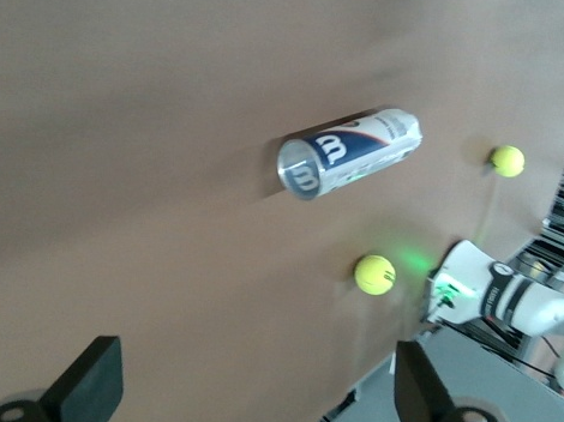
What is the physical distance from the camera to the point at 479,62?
82.0 cm

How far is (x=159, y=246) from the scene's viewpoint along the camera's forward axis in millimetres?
506

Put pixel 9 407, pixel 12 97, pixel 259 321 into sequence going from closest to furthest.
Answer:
pixel 9 407 < pixel 12 97 < pixel 259 321

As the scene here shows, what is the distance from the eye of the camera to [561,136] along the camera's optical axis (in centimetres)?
133.4

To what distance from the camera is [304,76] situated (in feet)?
1.79

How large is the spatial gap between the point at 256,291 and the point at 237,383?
0.531 feet

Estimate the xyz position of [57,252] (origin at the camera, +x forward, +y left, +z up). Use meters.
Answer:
(0.430, 0.207, -0.038)

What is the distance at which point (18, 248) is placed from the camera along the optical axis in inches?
15.93

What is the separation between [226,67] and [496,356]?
99.2cm

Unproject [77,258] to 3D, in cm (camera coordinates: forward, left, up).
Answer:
(44.7, 19.5, -4.5)

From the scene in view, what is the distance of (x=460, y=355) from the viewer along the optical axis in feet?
3.66

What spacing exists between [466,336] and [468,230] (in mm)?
294

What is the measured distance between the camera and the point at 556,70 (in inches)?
43.10

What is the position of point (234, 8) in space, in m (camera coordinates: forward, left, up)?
(0.447, 0.046, 0.198)

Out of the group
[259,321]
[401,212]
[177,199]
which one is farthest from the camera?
[401,212]

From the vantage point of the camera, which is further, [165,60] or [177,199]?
[177,199]

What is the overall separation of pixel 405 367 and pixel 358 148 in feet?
1.45

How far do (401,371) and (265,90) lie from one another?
16.57 inches

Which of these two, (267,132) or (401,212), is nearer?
(267,132)

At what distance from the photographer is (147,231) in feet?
1.60

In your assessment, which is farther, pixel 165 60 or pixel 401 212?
pixel 401 212

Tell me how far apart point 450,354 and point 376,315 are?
0.30 meters

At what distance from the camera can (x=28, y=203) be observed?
394 mm
